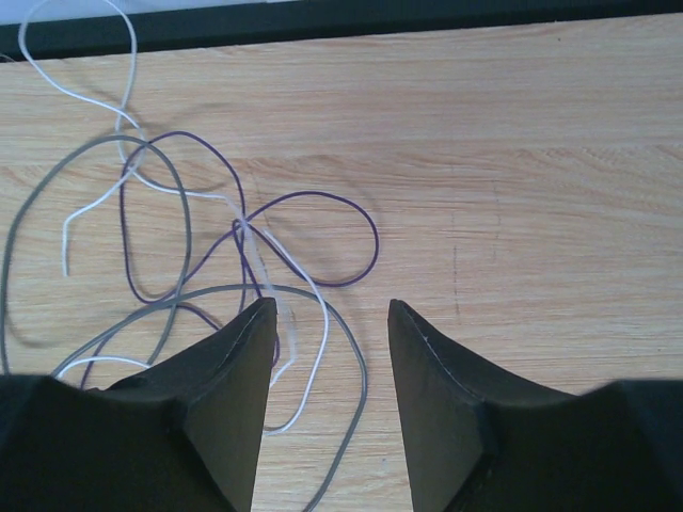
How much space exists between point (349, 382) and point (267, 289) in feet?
0.222

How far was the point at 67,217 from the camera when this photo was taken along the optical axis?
247 mm

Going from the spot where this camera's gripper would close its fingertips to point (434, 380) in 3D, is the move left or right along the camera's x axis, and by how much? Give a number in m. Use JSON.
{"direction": "right", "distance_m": 0.022}

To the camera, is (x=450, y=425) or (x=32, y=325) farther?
(x=32, y=325)

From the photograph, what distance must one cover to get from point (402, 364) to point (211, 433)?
5.6 centimetres

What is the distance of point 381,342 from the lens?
0.225 m

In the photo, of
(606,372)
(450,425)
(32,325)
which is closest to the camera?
(450,425)

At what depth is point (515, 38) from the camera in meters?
0.230

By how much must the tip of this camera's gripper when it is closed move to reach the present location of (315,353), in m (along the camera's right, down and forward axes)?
(-0.010, 0.034, 0.079)

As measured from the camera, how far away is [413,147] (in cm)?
23.1

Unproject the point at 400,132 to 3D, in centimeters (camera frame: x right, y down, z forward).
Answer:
(3.1, -7.0, 23.3)

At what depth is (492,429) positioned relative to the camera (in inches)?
1.84

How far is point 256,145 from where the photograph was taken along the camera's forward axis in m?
0.241

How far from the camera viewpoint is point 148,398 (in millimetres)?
61

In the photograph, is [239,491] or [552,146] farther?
[552,146]

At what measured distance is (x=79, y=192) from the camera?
0.249 meters

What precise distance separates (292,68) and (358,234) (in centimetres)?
10.4

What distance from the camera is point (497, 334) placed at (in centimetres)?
22.0

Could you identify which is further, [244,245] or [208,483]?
[244,245]

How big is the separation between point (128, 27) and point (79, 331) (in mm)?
196

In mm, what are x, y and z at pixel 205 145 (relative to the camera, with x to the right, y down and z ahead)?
(-76, -62, 229)

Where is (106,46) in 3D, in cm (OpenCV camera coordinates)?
(-15.5, -13.9, 27.0)

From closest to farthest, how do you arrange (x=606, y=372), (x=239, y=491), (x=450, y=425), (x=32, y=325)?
(x=450, y=425), (x=239, y=491), (x=606, y=372), (x=32, y=325)

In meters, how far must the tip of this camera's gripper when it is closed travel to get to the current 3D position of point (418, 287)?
0.089

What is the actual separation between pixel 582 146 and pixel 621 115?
27 mm

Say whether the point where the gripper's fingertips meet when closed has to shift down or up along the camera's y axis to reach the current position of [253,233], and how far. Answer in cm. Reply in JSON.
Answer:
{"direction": "up", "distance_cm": 3.2}

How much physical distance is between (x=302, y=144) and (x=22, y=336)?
20.0cm
